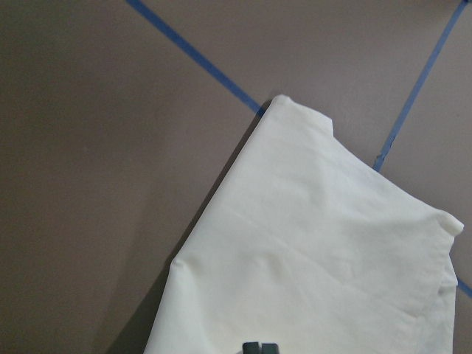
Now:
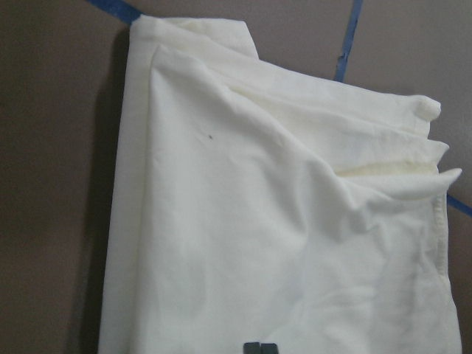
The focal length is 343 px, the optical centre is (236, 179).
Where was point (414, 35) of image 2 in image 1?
[429, 186]
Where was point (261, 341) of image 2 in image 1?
out of view
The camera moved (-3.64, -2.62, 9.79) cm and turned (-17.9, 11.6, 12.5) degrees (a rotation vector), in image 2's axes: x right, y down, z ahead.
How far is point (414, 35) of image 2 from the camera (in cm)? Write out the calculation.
Match in image 1: (429, 186)
Lens distortion: small
Corrected for the turn = (429, 186) rotated by (17.9, -11.6, -12.5) degrees = (340, 46)
Parallax in x = 340 − 414 = -74 px
Pixels from centre = 340 − 236 = 104 px
Depth = (focal length × move right − pixels from centre × move ahead) ÷ parallax = (343 × (-3.64) − 104 × 9.79) ÷ (-74) = (-1248.52 − 1018.16) ÷ (-74) = -2266.68 ÷ (-74) = 30.6 cm
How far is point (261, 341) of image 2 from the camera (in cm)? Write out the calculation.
Match in image 1: out of view, so can't triangulate
Depth ≈ 21.3 cm
